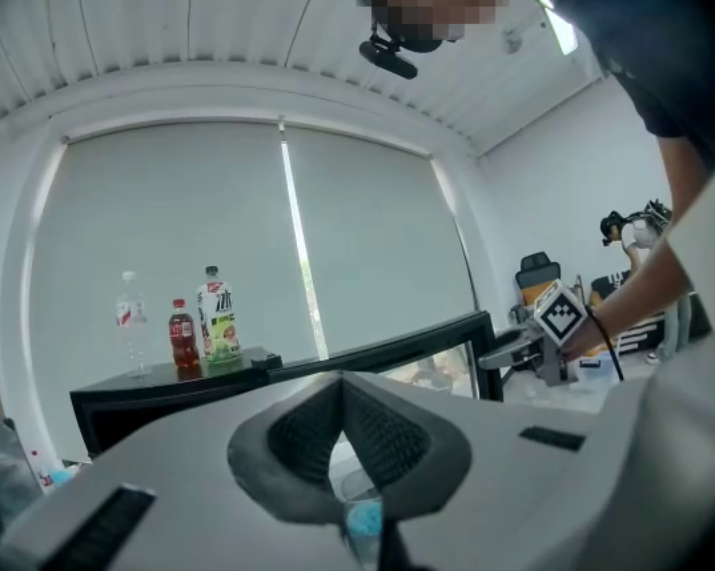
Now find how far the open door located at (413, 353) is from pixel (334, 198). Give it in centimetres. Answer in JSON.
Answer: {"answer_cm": 127}
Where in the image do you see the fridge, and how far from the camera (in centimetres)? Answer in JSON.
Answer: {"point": [168, 401], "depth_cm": 21}
